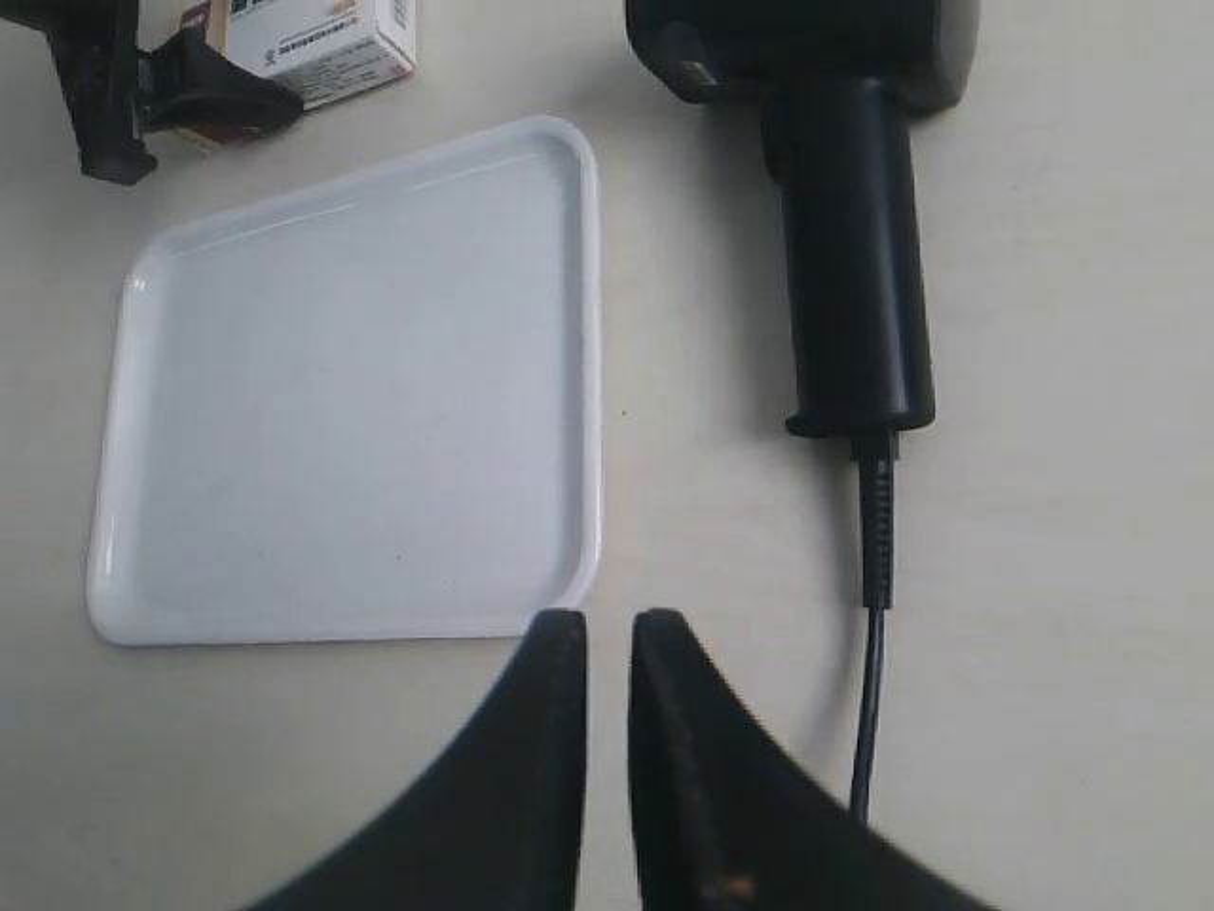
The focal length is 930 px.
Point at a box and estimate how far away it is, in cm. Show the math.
Location: (327, 48)
Edges: (224, 55), (414, 55)
Apparent size = 414 - 224 = 190 px
Physical size ≈ 8.8 cm
Distance = focal length × physical size / apparent size = 930 × 8.8 / 190 = 43.1 cm
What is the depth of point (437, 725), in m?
0.332
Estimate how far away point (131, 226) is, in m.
0.479
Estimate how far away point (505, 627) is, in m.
0.323
